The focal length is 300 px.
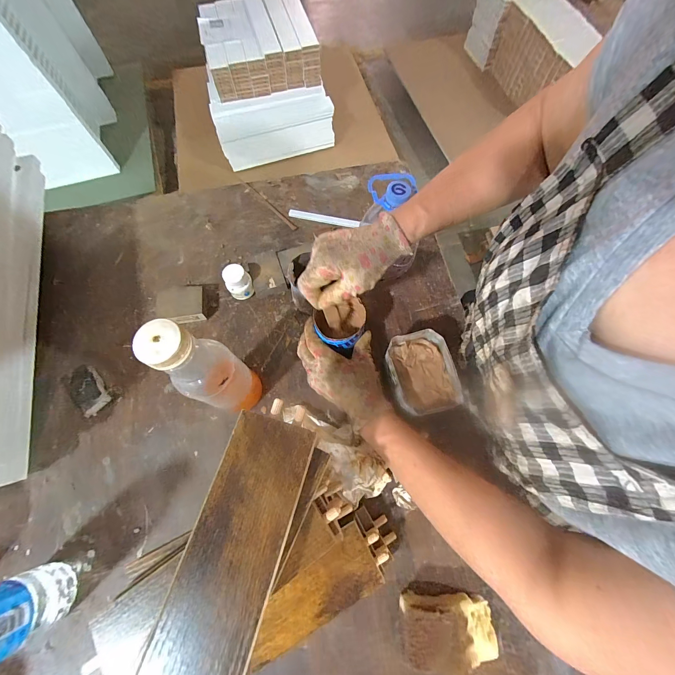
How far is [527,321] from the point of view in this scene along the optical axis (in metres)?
0.211

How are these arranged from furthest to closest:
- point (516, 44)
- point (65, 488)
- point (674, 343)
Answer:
point (516, 44) → point (65, 488) → point (674, 343)

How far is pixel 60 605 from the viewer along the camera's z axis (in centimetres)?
34.1

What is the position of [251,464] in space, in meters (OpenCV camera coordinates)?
(-0.066, 0.098, 0.228)

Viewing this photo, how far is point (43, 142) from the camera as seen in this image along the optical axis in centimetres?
118.4

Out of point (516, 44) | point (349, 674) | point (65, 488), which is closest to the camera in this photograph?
point (349, 674)

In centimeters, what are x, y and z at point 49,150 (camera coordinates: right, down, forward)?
(-117.3, -76.3, 121.3)

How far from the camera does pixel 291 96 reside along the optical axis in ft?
4.324

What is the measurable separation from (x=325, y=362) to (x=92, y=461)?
1.109 ft

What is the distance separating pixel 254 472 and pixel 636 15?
0.406 meters

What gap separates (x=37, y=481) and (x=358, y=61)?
235.2 cm

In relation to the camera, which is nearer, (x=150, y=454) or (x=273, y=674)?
(x=273, y=674)

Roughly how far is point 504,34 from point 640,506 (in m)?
2.159

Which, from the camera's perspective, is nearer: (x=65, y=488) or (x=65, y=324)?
(x=65, y=488)

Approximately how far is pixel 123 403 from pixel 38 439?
0.110 metres

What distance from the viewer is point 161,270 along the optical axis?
19.62 inches

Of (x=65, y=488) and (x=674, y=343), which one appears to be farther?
(x=65, y=488)

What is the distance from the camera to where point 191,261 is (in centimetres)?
50.2

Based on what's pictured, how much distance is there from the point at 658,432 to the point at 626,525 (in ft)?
0.202

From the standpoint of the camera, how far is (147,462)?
39.6cm

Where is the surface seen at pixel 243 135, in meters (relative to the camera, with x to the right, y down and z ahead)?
(-0.410, -0.879, 1.297)

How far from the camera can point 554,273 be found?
19.3 cm

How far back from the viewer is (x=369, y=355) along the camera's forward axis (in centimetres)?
39.7
